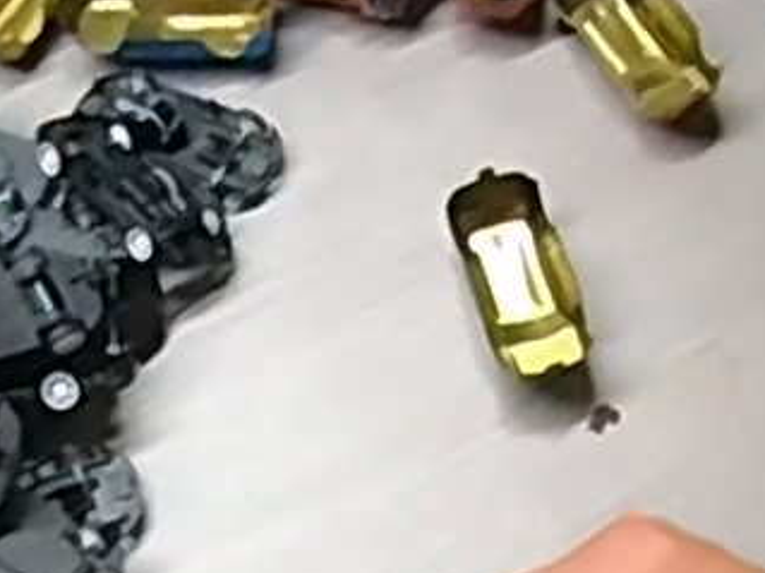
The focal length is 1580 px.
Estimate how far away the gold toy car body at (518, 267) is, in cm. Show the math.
Edge pixels: (483, 171), (558, 386)
Physical span ≈ 6.4 cm
Span in the image = √((558 - 483)² + (386 - 171)²) = 228 px
Distance = focal length · physical span / span in the image = 1580 · 6.4 / 228 = 44.4 cm
